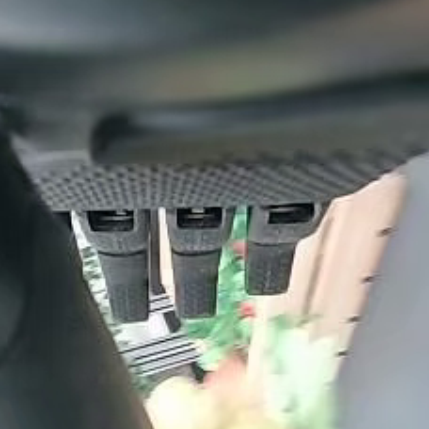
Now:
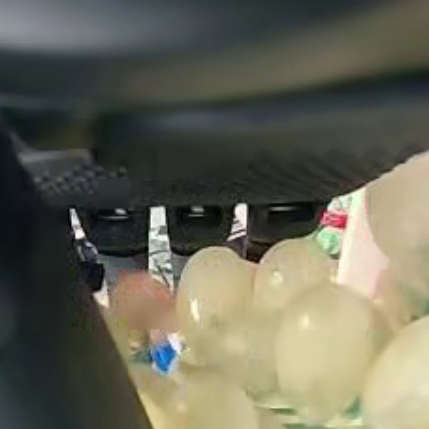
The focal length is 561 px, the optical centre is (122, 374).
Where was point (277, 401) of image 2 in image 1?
out of view
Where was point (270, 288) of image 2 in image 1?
out of view
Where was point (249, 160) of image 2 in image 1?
on the gripper
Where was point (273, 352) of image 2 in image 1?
out of view
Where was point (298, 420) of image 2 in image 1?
out of view
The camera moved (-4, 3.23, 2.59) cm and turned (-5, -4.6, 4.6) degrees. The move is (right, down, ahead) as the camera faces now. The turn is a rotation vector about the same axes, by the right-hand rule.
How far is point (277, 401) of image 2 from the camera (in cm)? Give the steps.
In image 1: out of view, so can't triangulate
Depth ≈ 11.4 cm
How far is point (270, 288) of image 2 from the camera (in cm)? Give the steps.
In image 1: out of view, so can't triangulate
Depth ≈ 12.0 cm
